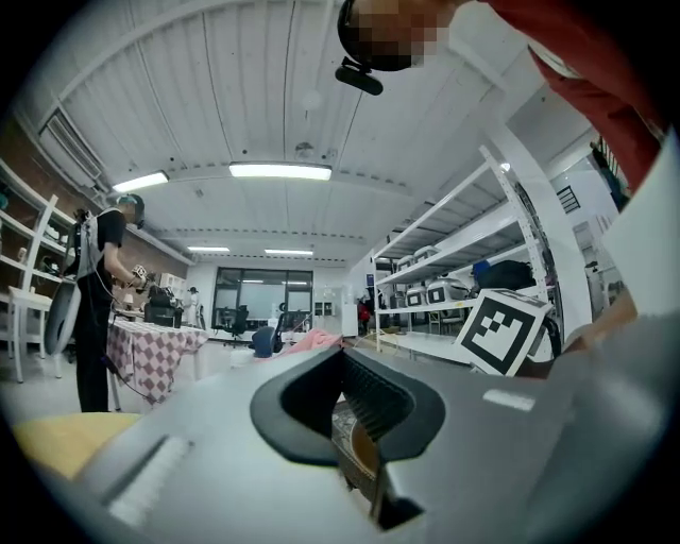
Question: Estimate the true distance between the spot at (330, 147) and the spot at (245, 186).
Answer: Approximately 1445mm.

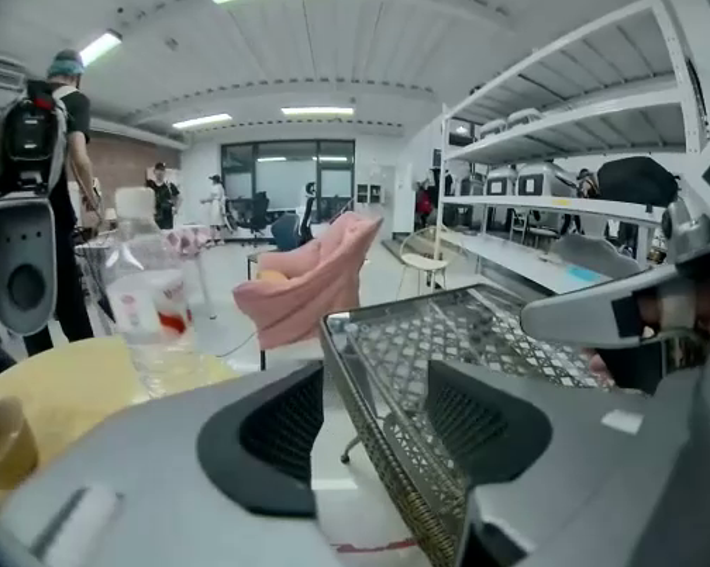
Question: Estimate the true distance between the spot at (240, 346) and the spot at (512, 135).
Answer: Approximately 2234mm.

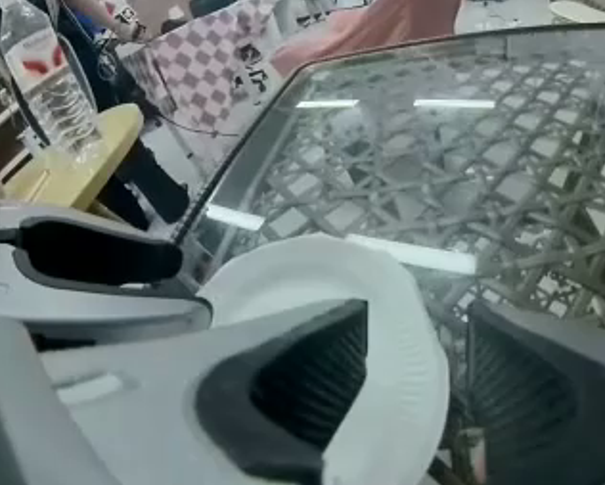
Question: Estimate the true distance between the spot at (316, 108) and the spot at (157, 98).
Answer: Approximately 1333mm.

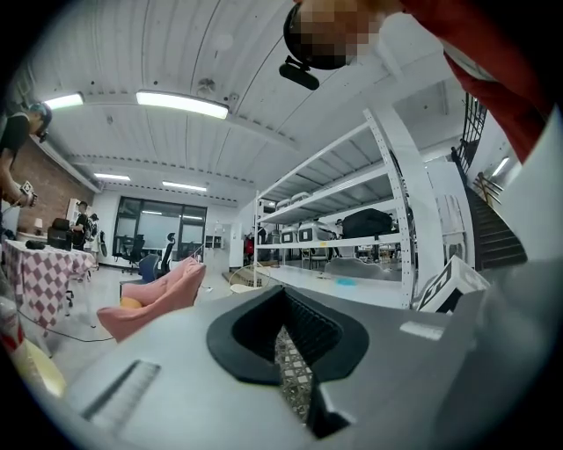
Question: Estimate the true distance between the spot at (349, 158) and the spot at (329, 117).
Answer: Approximately 1050mm.

